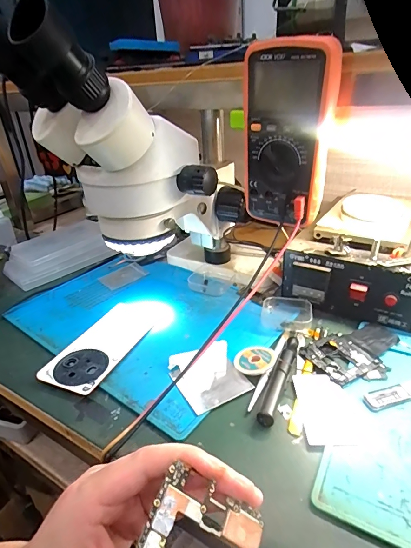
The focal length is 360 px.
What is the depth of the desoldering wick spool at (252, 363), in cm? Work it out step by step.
Edges: (233, 360), (275, 360)
Physical size across the view ≈ 4.7 cm
Size in the image = 275 - 233 = 42 px
Distance from the camera = focal length · physical size / size in the image = 360 · 4.7 / 42 = 40.3 cm
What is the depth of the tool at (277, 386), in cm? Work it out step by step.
Edges: (296, 335), (261, 426)
Physical size across the view ≈ 10.2 cm
Size in the image = √((296 - 261)² + (426 - 335)²) = 97 px
Distance from the camera = focal length · physical size / size in the image = 360 · 10.2 / 97 = 37.9 cm
